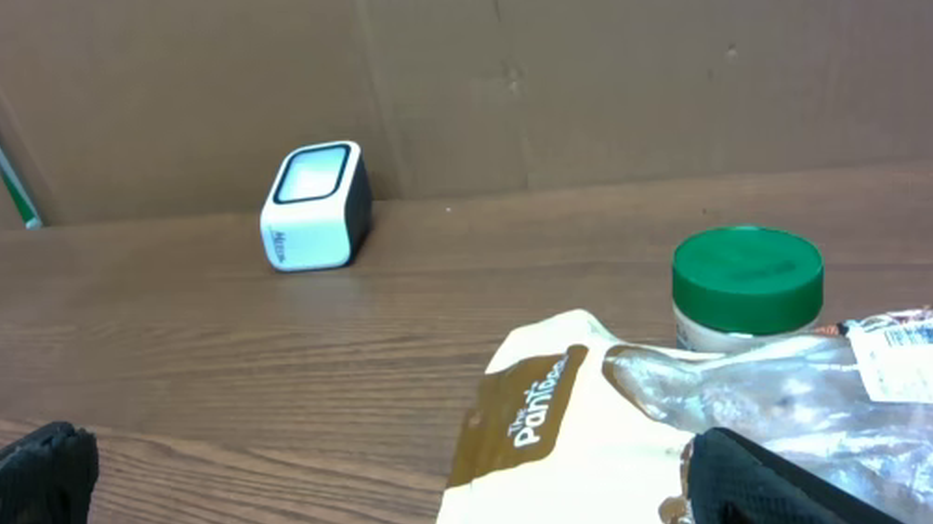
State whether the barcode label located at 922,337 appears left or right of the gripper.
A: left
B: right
B
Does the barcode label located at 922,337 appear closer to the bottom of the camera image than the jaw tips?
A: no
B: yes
A
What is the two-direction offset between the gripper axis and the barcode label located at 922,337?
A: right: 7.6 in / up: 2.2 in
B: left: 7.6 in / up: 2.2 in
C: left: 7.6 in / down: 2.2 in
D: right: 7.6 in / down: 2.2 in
D
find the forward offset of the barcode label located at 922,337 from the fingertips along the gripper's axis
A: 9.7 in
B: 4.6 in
B
